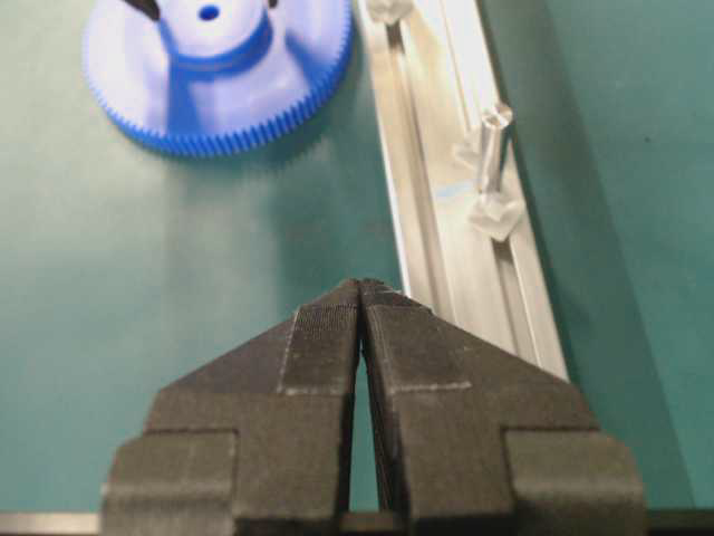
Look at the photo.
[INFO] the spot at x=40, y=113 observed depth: 41.0cm
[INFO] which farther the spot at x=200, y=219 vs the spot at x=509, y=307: the spot at x=200, y=219
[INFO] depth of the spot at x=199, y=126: 37.5cm
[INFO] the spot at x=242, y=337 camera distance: 33.9cm
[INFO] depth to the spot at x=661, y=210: 33.9cm
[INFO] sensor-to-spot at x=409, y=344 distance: 11.2cm
